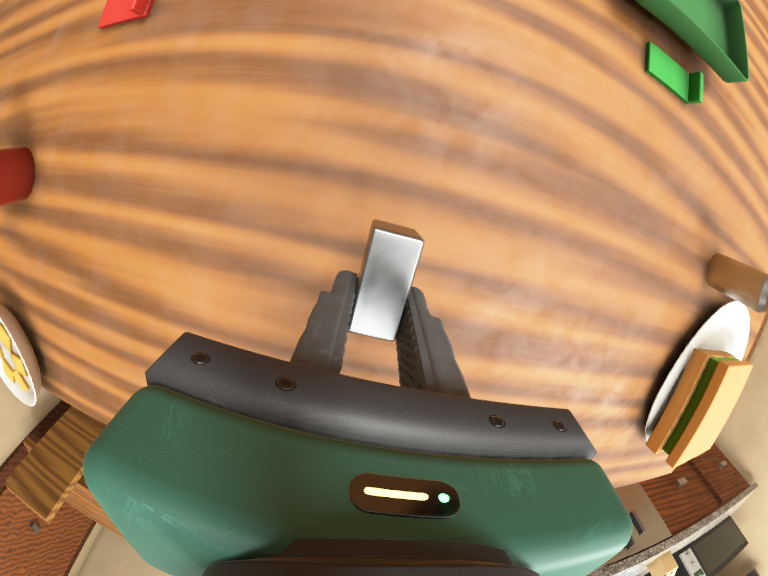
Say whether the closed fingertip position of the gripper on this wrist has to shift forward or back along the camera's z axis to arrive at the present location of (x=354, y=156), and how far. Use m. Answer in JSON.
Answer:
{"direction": "forward", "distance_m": 0.030}

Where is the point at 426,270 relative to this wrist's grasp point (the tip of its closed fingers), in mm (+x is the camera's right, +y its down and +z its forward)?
(37, -19, 61)

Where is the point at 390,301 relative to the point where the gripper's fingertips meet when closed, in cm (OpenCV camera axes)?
(0.8, 0.1, -2.7)

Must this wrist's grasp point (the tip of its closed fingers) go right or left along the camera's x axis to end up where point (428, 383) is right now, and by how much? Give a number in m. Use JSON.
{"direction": "right", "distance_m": 0.018}

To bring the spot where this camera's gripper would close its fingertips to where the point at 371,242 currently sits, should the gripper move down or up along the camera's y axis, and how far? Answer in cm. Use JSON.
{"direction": "up", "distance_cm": 2.7}

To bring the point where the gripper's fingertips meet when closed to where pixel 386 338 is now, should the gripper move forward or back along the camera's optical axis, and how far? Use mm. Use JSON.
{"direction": "back", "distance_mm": 21}

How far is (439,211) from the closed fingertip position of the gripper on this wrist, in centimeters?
8.9

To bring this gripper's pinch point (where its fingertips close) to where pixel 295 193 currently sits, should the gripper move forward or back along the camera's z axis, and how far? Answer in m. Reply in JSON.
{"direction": "forward", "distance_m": 0.038}

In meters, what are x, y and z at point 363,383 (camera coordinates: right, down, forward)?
(-0.005, 0.022, 0.073)

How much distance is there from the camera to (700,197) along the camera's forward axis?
0.221m

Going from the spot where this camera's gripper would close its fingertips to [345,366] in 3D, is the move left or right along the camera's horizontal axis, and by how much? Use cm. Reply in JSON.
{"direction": "left", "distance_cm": 3.0}

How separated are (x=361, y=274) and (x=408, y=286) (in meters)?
0.024

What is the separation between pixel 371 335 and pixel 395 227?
0.187 ft

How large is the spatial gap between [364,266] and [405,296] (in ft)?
0.082

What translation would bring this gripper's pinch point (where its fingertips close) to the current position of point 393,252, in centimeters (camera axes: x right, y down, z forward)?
(0.9, -2.2, -3.5)

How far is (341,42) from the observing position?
18.4 centimetres

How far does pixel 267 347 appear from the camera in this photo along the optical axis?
269 mm

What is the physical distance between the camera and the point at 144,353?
27.2 cm

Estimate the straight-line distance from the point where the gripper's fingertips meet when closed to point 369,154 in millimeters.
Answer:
105

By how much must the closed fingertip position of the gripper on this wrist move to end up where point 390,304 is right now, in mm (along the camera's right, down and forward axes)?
(8, 2, -27)
